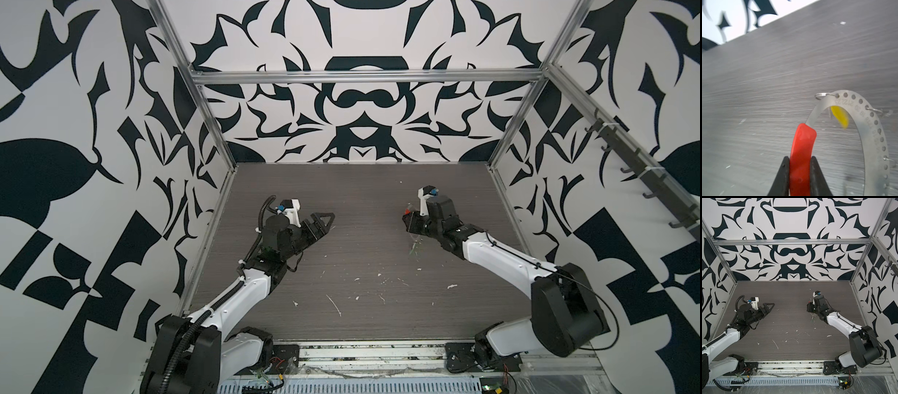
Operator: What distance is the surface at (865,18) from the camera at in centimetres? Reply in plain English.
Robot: The distance between the lens and the surface at (865,18) is 25 centimetres.
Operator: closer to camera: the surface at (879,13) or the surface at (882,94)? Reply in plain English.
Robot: Between the surface at (879,13) and the surface at (882,94), the lens is nearest to the surface at (882,94).
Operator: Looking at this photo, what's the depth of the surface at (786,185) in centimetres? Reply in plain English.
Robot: Seen from the camera, the surface at (786,185) lies at a depth of 6 centimetres.
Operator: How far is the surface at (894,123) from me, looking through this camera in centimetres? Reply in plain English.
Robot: In camera coordinates, the surface at (894,123) has a depth of 17 centimetres.
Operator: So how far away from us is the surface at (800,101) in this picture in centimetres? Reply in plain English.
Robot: The distance from the camera to the surface at (800,101) is 25 centimetres.
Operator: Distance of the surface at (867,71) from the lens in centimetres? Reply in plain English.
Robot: The surface at (867,71) lies at roughly 21 centimetres from the camera.
